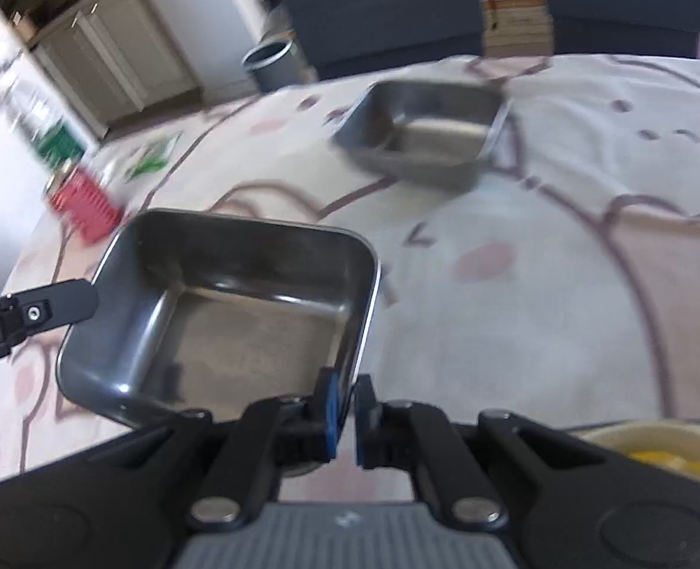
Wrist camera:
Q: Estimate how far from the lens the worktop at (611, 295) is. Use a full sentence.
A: The estimated depth of the worktop at (611, 295) from the camera is 262 mm.
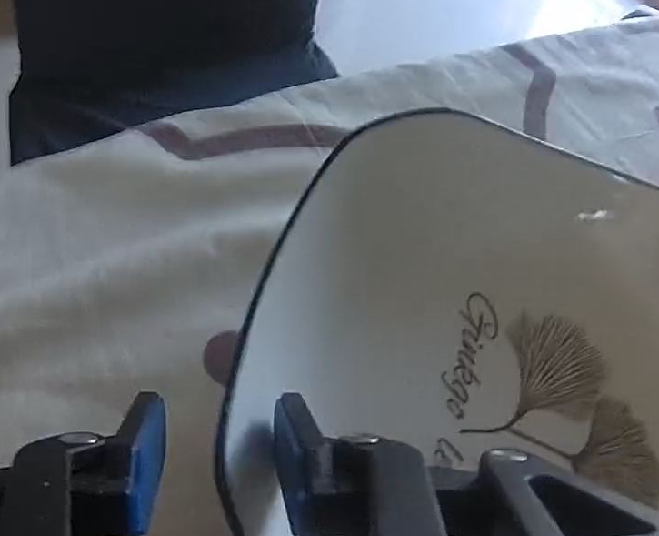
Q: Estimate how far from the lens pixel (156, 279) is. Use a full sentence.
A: The estimated depth of pixel (156, 279) from the camera is 224 mm.
